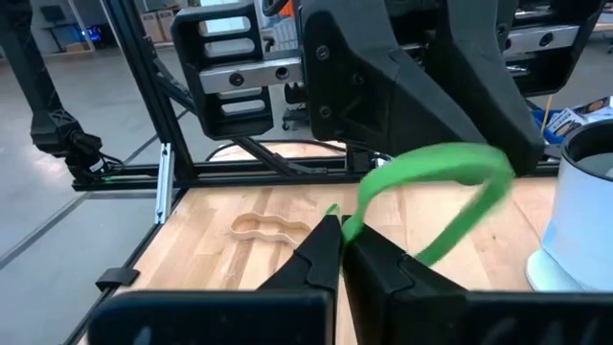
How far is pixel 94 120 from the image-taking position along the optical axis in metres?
3.496

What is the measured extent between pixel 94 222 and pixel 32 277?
44.8 cm

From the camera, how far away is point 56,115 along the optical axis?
606 mm

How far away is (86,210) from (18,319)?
0.871 m

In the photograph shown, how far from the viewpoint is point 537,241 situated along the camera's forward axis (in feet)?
1.396

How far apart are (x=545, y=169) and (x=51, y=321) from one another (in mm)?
2032

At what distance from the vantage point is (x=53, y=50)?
4.814m

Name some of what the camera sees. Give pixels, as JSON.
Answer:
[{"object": "green rubber band", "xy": [450, 171]}]

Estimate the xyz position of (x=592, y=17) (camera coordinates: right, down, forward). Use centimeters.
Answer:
(12.5, -6.9, 13.5)

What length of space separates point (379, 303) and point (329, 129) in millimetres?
87

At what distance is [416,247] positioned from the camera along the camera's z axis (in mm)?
444

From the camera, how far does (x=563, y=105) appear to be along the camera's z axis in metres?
2.404

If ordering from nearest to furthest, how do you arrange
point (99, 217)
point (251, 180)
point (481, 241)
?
1. point (481, 241)
2. point (251, 180)
3. point (99, 217)

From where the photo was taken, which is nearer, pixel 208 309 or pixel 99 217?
pixel 208 309

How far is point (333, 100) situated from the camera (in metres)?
0.129

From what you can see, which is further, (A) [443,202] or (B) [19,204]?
(B) [19,204]

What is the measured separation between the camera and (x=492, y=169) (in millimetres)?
78

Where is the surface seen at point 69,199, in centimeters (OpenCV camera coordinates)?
(-181.5, 19.2, 232.7)
